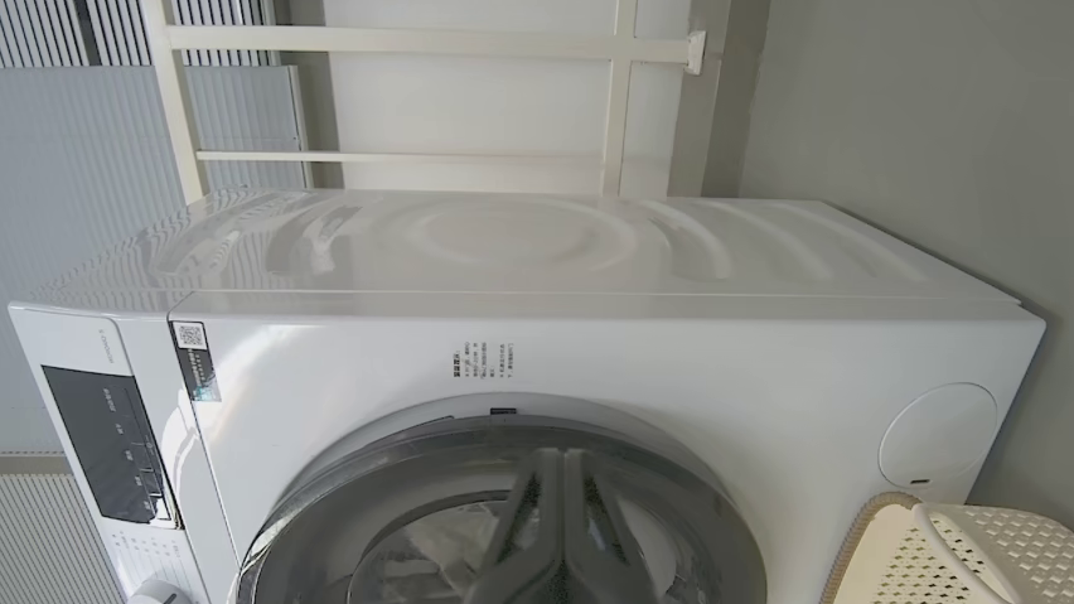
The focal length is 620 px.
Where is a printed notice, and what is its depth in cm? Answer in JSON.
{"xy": [485, 360], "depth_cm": 45.3}
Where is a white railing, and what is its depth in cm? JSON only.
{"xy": [620, 48], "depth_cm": 102.3}
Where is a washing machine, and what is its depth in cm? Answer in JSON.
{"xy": [311, 360], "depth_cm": 44.4}
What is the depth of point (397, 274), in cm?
50.7
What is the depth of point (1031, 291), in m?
0.499
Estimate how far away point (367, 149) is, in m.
1.113
